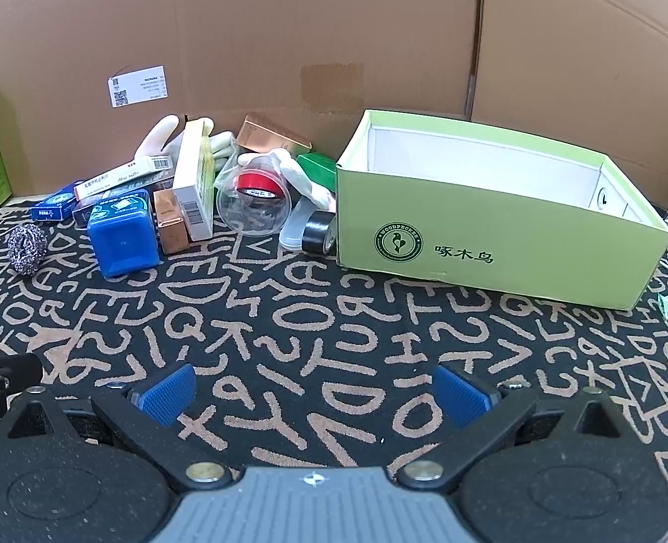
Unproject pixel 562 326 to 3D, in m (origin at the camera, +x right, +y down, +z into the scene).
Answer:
(0.165, 0.040, 0.226)

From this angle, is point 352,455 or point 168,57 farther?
point 168,57

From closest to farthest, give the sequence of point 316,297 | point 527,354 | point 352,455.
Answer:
1. point 352,455
2. point 527,354
3. point 316,297

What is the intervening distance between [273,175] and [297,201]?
0.111ft

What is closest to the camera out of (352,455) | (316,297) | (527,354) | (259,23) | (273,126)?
(352,455)

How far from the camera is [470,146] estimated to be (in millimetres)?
342

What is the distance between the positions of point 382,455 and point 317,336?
0.287 ft

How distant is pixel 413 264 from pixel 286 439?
0.154 meters

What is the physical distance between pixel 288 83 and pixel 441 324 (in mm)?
295

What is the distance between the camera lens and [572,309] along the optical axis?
0.240 m

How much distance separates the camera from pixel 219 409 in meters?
0.176

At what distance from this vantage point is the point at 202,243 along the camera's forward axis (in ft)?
1.012

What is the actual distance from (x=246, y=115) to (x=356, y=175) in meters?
0.216

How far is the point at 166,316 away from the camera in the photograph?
0.230 m

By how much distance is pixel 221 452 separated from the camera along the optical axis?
0.155 m

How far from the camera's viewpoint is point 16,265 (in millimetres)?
246

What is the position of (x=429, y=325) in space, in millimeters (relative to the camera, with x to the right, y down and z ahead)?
(62, 35, 231)

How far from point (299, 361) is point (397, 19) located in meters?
0.345

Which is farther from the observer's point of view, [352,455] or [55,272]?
[55,272]

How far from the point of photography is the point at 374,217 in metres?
0.250

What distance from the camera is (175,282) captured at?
10.31 inches

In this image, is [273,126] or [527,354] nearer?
[527,354]

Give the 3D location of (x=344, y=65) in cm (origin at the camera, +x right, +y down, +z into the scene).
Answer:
(1.4, -22.0, 34.9)
